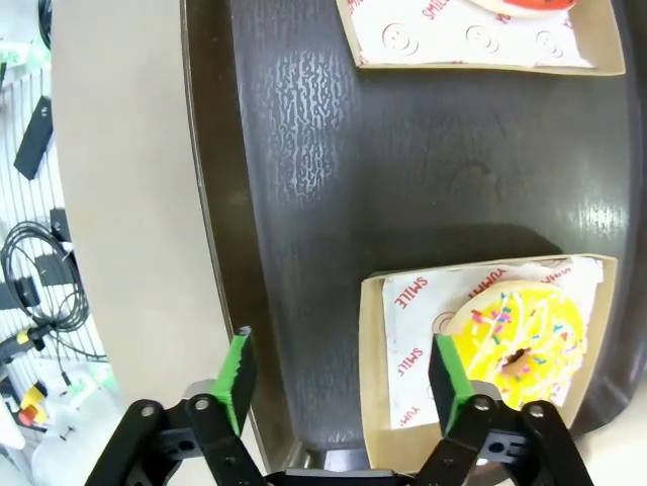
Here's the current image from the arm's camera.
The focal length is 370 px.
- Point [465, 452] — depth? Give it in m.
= 0.077
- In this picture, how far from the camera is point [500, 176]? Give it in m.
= 0.374
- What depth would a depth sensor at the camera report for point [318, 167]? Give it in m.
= 0.375
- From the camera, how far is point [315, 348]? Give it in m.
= 0.437
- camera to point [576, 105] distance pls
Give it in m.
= 0.347
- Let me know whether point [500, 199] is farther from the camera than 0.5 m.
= no
